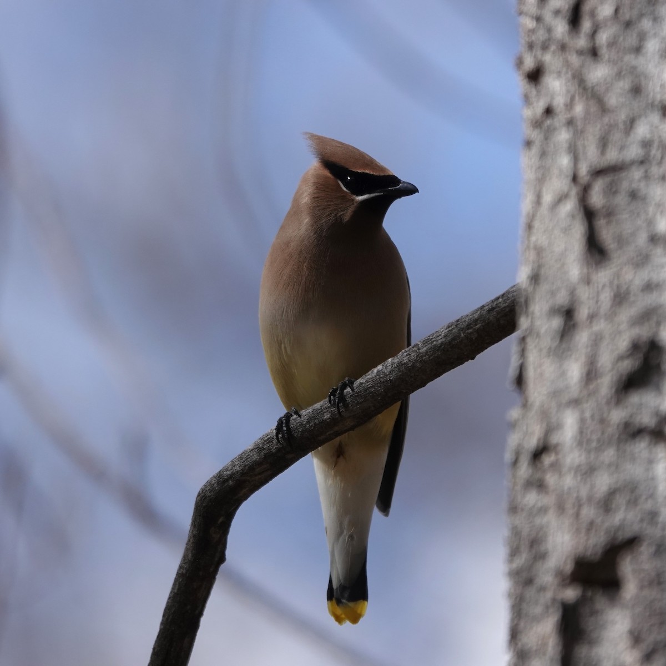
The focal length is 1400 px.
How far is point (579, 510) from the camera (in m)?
0.25
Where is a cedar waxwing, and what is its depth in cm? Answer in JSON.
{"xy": [339, 343], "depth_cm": 42.8}
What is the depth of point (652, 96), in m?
0.26
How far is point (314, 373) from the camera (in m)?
0.43
